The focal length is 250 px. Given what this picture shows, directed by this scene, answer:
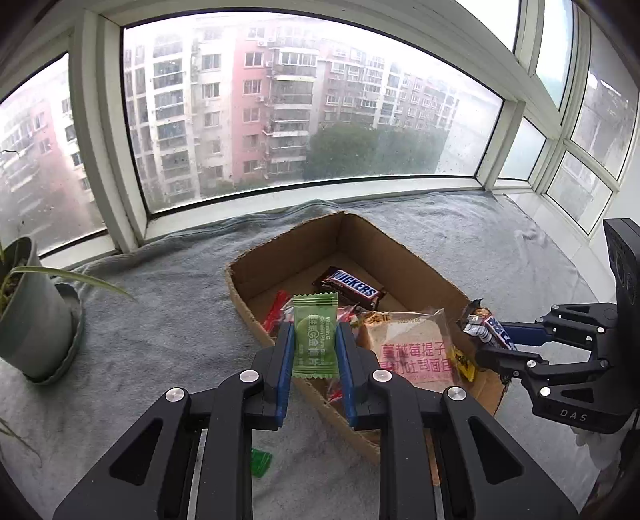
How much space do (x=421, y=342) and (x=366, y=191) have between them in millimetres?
316

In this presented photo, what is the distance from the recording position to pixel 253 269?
23.8 cm

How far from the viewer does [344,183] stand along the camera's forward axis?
431mm

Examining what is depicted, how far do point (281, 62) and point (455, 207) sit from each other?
18.03 inches

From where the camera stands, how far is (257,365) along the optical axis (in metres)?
0.086

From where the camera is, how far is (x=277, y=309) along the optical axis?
0.759 feet

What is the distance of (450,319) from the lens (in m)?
0.237

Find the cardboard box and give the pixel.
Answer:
[240,296]

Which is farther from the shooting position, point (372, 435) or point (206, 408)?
point (372, 435)

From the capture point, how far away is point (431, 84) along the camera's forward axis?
33.7cm

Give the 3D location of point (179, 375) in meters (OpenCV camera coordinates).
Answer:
(-0.129, 0.104, 0.191)

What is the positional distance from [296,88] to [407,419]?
0.368m

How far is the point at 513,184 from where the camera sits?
73.6 cm

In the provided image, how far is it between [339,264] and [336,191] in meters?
0.166

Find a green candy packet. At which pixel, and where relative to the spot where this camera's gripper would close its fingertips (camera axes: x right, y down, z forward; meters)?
[314,336], offset (0.000, 0.001, -0.010)

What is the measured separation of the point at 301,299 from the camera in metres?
0.137

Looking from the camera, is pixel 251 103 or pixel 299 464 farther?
pixel 251 103

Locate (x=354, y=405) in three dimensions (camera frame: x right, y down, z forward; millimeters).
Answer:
(13, 44, 69)

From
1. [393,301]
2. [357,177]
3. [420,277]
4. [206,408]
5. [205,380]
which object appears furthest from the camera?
[357,177]
